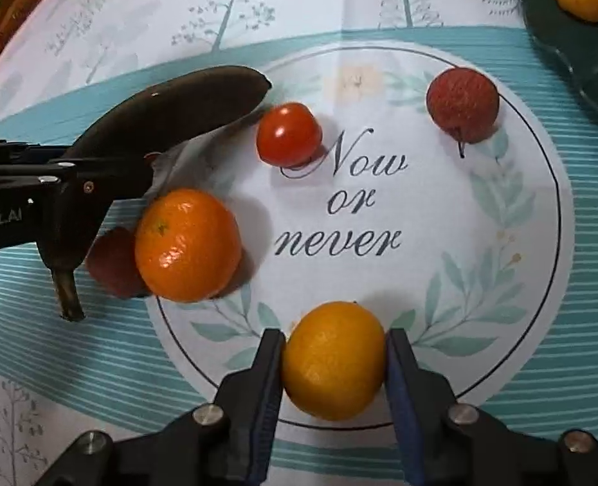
Relative to the camera, is the spot at pixel column 416, row 420 nearer than the spot at pixel column 203, row 150? -> yes
Depth of the spot at pixel column 261, row 306 from the viewer? -> 15.8 centimetres
the camera and the spot at pixel column 226, row 222 more than 7 centimetres apart? -> yes
Does the spot at pixel column 307, row 118 lie farther from the camera than the spot at pixel column 144, row 81? -> no
Tell me how far it is between the spot at pixel column 144, row 81 and the spot at pixel column 416, row 420. -> 26.3 centimetres
How far away from the viewer does the spot at pixel column 484, row 241 sit? -> 14.2 centimetres
